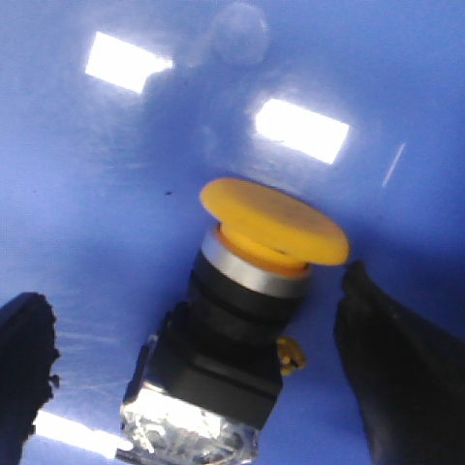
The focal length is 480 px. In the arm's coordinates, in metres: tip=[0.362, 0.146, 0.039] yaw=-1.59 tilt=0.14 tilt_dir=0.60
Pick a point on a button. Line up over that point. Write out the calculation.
Button: pixel (247, 310)
Spot straight below the gripper: (193, 338)
Offset right in the picture ≈ 0.013 m
Offset up in the picture ≈ 0.010 m
Picture right, in the arm's axes = (cos(yaw), sin(yaw)) = (cos(-1.59), sin(-1.59)) = (-0.019, -1.000)
Picture up, in the arm's axes = (-sin(yaw), cos(yaw)) = (1.000, -0.019)
Move = offset right × picture right + offset up × picture up = 0.013 × (-0.019, -1.000) + 0.010 × (1.000, -0.019) = (0.010, -0.013) m
Target = tip + move = (0.362, 0.146) + (0.010, -0.013) = (0.372, 0.133) m
Distance to move = √(0.010² + (-0.013)²) = 0.016 m
Lined up before the move (within 0.02 m)? 0.016 < 0.02, so yes
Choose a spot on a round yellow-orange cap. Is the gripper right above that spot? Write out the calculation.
Round yellow-orange cap: pixel (271, 221)
Spot straight below the gripper: (193, 338)
Offset right in the picture ≈ 0.017 m
Offset up in the picture ≈ 0.031 m
Picture right, in the arm's axes = (cos(yaw), sin(yaw)) = (cos(-1.59), sin(-1.59)) = (-0.019, -1.000)
Picture up, in the arm's axes = (-sin(yaw), cos(yaw)) = (1.000, -0.019)
Move = offset right × picture right + offset up × picture up = 0.017 × (-0.019, -1.000) + 0.031 × (1.000, -0.019) = (0.031, -0.018) m
Target = tip + move = (0.362, 0.146) + (0.031, -0.018) = (0.393, 0.128) m
Distance to move = √(0.031² + (-0.018)²) = 0.036 m
Lined up (within 0.02 m)? 0.036 ≥ 0.02, so no
